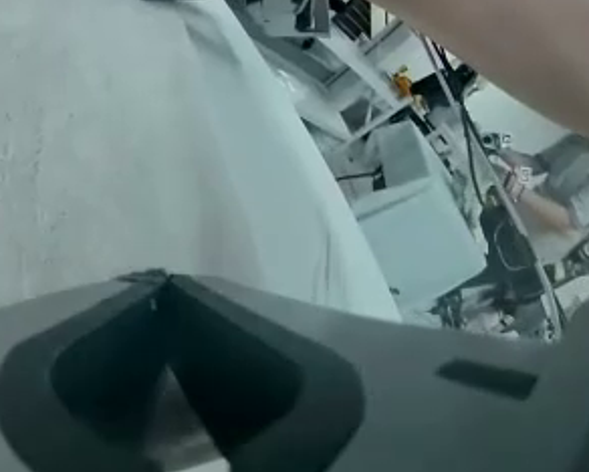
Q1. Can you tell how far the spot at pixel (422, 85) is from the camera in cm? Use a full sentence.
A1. The distance from the camera to the spot at pixel (422, 85) is 204 cm.

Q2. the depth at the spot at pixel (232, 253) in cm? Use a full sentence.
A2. From the lens, the spot at pixel (232, 253) is about 15 cm away.

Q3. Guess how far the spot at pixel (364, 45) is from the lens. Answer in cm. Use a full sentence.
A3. The spot at pixel (364, 45) lies at roughly 227 cm from the camera.

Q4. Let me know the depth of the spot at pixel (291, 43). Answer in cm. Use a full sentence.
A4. The scene depth at the spot at pixel (291, 43) is 203 cm.

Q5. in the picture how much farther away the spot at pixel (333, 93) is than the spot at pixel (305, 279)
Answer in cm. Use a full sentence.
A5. Relative to the spot at pixel (305, 279), the spot at pixel (333, 93) is further back by 231 cm.

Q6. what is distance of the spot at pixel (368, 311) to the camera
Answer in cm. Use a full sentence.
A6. The range from the camera to the spot at pixel (368, 311) is 25 cm.

